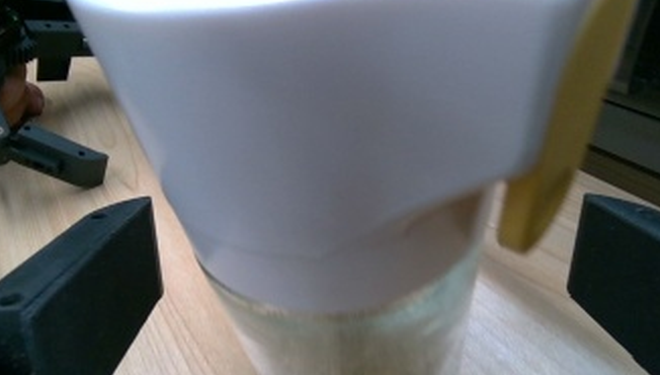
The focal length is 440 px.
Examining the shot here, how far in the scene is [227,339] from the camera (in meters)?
0.154

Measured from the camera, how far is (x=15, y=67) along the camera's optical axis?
25.5 cm

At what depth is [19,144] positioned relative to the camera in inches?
8.70

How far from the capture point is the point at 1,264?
0.190 metres

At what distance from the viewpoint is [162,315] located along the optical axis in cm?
16.2

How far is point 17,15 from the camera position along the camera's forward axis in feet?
0.817

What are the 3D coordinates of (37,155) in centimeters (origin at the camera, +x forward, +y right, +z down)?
(22.1, -15.0, -1.7)

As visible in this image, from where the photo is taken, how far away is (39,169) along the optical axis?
22.2cm

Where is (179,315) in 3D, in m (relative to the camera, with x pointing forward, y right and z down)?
(0.162, -0.056, 0.047)

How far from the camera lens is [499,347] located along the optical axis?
0.455 ft

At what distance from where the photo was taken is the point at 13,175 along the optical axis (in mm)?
240

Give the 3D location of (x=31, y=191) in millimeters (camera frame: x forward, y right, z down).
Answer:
(228, -157, 2)
